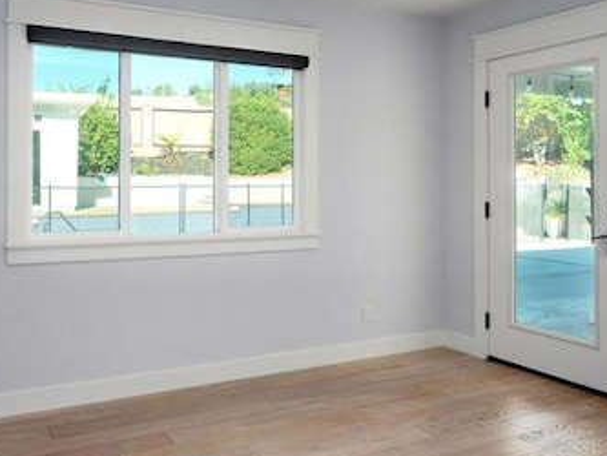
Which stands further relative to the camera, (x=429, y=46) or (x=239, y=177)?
(x=429, y=46)

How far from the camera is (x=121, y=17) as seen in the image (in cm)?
332

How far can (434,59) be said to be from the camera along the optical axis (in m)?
4.71

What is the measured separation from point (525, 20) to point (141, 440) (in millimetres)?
3433

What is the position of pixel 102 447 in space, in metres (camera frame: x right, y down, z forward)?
(-0.94, 1.02, 2.87)

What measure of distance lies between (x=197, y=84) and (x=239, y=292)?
134 centimetres

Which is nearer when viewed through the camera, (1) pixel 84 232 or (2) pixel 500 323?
(1) pixel 84 232

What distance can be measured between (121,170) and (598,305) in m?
2.90

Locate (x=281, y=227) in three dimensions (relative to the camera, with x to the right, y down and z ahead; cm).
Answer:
(-16, -1, 415)

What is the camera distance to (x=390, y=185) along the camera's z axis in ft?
15.0

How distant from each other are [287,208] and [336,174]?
427mm

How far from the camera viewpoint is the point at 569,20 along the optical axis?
12.6ft

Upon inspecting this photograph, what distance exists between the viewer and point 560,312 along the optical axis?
414 cm

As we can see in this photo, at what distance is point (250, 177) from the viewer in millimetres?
4011

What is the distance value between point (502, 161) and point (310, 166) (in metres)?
1.30

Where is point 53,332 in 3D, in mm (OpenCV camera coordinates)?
(-1373, 575, 3276)

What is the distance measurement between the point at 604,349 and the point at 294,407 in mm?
1827

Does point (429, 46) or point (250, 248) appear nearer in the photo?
point (250, 248)

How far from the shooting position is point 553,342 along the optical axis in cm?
415

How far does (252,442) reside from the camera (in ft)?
9.97

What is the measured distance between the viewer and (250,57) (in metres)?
3.83
